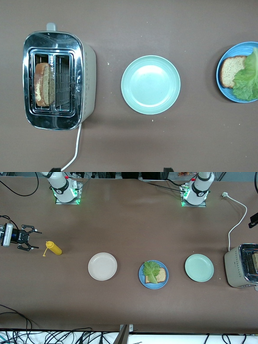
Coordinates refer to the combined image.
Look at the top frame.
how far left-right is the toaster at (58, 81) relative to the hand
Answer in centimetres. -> Left: 15.9 centimetres
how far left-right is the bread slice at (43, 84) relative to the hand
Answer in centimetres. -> Left: 17.4 centimetres
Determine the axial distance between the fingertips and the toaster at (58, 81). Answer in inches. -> Around 11.4 inches
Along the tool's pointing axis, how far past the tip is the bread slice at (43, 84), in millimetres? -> Around 238 millimetres
